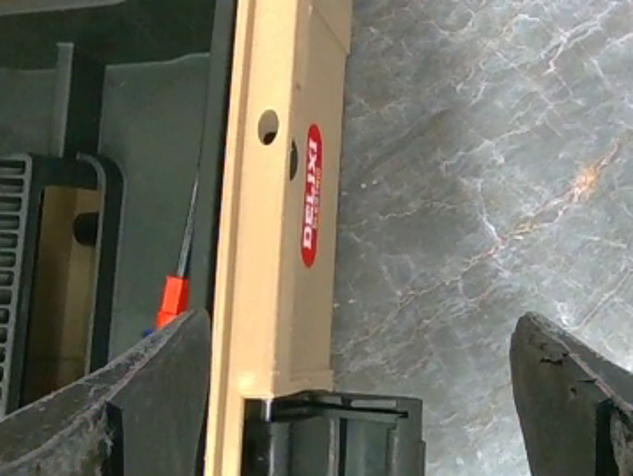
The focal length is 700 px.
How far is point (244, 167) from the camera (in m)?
0.273
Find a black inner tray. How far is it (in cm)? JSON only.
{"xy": [114, 71], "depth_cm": 34.9}
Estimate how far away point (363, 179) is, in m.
0.443
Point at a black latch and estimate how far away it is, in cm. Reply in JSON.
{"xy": [326, 452], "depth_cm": 29.6}
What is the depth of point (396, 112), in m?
0.444
